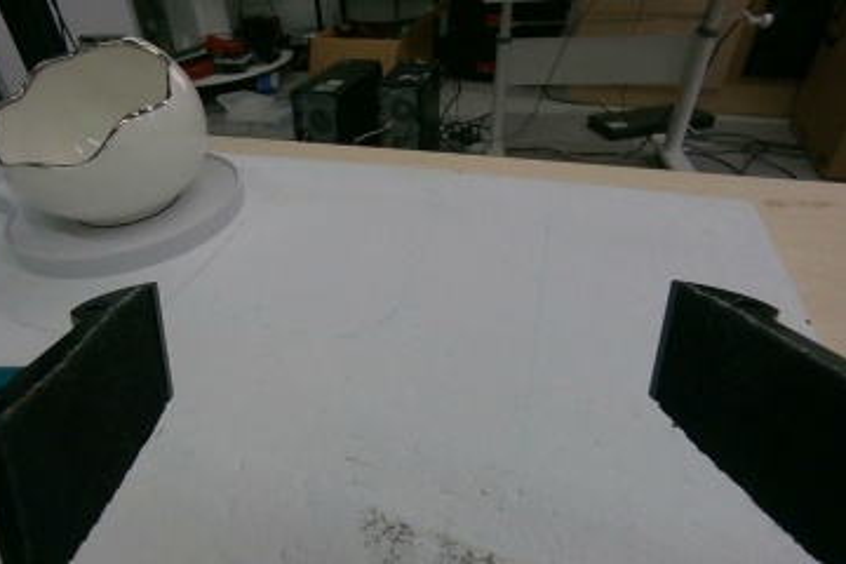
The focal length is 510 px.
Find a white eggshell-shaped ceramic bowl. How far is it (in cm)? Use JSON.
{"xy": [121, 88], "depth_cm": 36.4}
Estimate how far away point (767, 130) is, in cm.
196.0
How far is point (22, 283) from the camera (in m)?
0.323
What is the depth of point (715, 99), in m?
2.110
